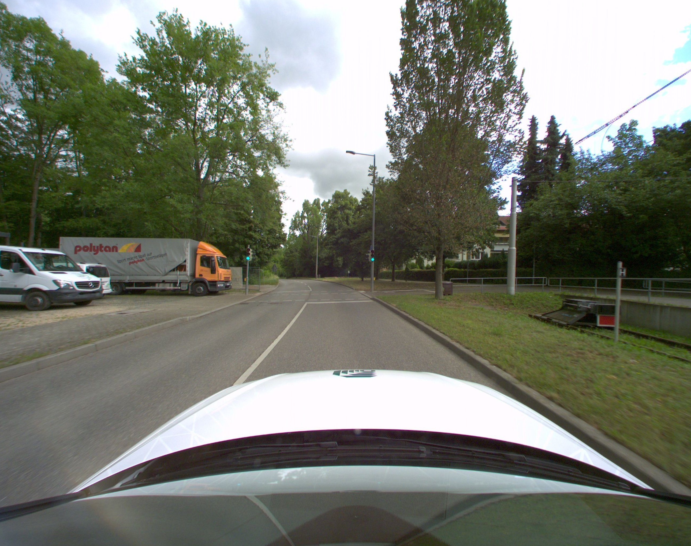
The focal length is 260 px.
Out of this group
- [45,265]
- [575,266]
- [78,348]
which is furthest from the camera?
[575,266]

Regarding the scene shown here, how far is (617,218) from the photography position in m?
17.4

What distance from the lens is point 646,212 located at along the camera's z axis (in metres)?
16.1

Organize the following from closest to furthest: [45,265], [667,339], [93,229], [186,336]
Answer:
[186,336]
[667,339]
[45,265]
[93,229]

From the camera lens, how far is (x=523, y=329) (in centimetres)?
557

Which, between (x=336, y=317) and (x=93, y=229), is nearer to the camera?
(x=336, y=317)

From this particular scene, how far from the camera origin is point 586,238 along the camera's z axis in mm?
19285

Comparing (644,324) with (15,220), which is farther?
(15,220)

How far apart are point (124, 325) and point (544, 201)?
25.8 meters

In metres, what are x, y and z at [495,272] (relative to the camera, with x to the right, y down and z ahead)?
(14.39, -0.05, 24.63)

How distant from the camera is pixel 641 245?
17.5 m

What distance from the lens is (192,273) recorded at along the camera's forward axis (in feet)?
54.0

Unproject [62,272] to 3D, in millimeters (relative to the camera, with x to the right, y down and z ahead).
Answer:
(-10885, -28, 10213)

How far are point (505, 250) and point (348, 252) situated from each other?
88.5ft

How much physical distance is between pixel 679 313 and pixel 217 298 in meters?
19.9

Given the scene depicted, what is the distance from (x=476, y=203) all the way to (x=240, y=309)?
10326 millimetres

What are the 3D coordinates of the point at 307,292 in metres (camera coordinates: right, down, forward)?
(-3.03, 1.51, 20.96)

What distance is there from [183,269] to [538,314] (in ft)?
63.6

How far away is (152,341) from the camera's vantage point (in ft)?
20.1

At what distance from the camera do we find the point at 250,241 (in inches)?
1137

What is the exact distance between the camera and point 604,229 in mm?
18363

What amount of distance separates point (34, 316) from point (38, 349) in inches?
221

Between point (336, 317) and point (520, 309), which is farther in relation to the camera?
point (520, 309)
